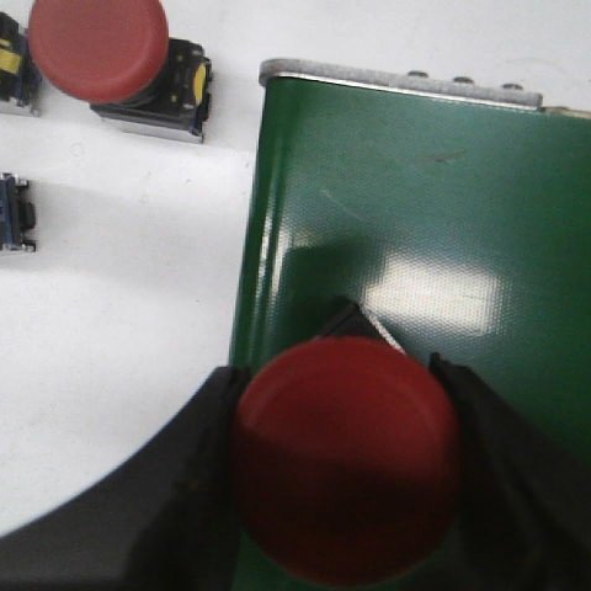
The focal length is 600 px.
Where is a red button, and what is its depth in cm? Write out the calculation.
Position in the image: (102, 49)
Endpoints: (31, 51), (166, 51)
Span in pixels = 166 - 31 = 135 px
Actual span ≈ 3.7 cm
Depth = focal length × actual span / span in pixels = 600 × 3.7 / 135 = 16.4 cm
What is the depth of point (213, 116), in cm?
24.3
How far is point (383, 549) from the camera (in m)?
0.098
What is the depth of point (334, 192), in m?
0.174
